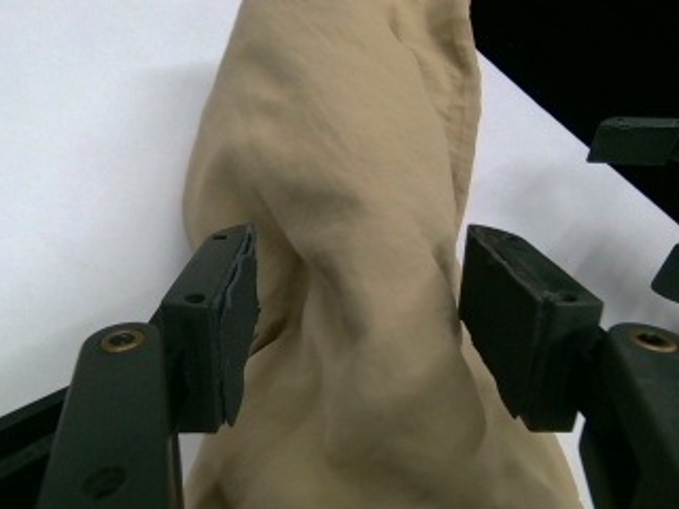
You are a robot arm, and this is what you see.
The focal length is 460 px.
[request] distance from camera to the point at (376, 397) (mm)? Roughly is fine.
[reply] About 87mm.
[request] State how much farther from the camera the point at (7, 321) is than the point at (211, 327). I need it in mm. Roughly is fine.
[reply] By about 66mm.
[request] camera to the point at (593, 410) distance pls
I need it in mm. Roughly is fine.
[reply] About 74mm from the camera.
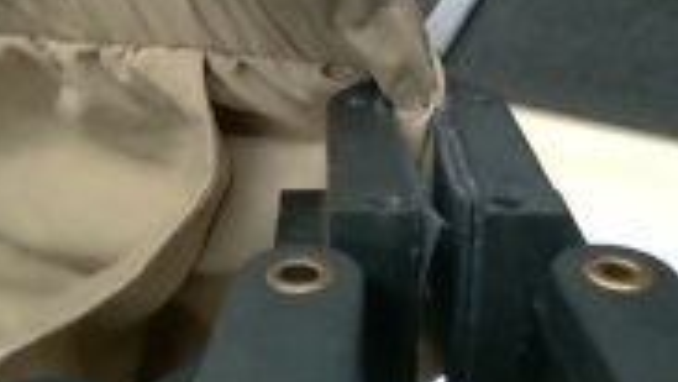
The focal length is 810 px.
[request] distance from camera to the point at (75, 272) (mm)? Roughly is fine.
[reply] About 188mm.
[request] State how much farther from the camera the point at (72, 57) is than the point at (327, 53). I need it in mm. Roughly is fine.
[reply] By about 32mm.
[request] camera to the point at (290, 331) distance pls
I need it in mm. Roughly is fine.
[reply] About 68mm from the camera.
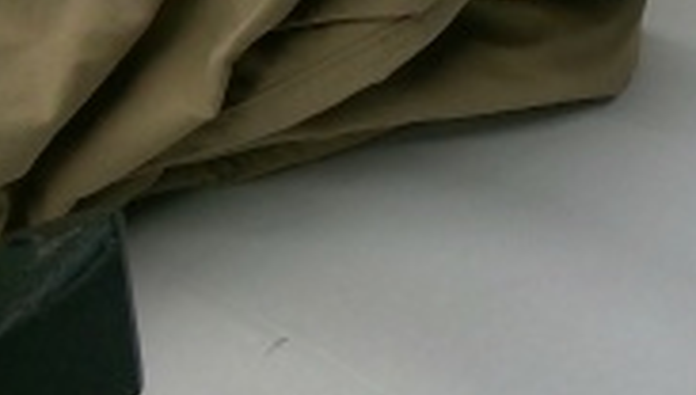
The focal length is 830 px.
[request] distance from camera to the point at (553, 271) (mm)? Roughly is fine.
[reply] About 180mm.
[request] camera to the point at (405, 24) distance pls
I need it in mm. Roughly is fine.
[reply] About 182mm from the camera.
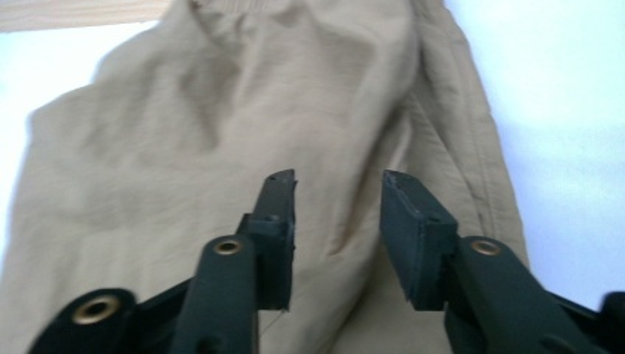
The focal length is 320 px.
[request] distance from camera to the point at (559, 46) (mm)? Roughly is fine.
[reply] About 180mm.
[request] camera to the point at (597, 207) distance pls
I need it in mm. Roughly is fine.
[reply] About 145mm from the camera.
